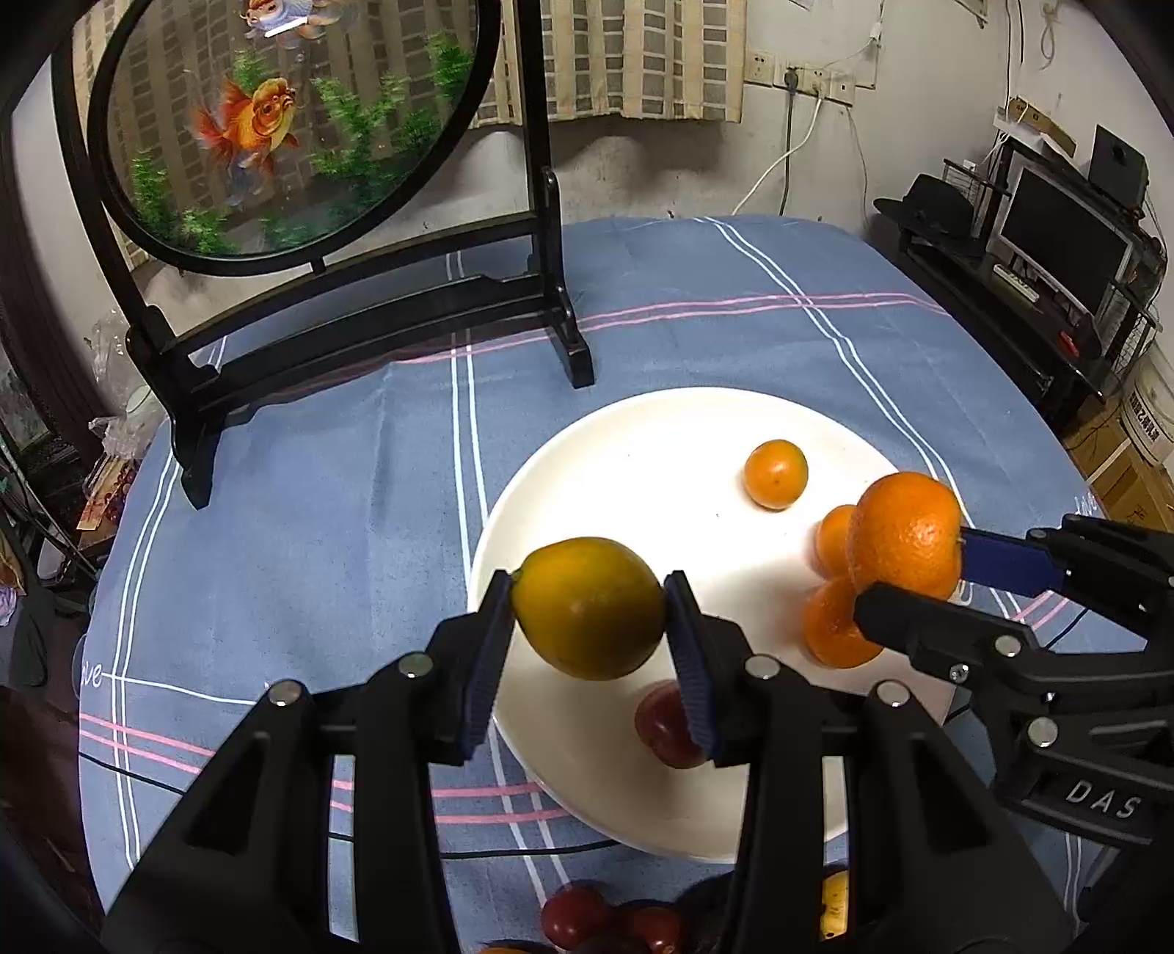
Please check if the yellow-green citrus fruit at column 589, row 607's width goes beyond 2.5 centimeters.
Yes

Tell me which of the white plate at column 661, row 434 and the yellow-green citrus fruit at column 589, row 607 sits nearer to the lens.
The yellow-green citrus fruit

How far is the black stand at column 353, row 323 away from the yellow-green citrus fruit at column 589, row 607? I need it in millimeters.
308 millimeters

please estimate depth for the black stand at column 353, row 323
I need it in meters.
0.305 meters

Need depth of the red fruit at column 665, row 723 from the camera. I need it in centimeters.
15.0 centimeters

